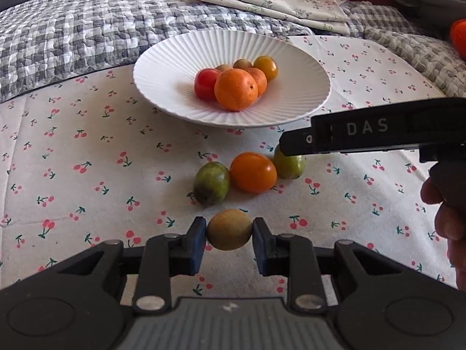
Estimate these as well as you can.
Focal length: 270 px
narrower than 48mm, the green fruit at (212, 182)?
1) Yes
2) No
1) Yes
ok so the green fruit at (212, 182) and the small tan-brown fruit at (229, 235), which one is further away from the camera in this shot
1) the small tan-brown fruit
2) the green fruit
2) the green fruit
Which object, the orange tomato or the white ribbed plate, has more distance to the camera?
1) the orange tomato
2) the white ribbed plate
2) the white ribbed plate
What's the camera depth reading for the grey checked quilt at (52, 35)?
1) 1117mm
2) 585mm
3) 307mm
3) 307mm
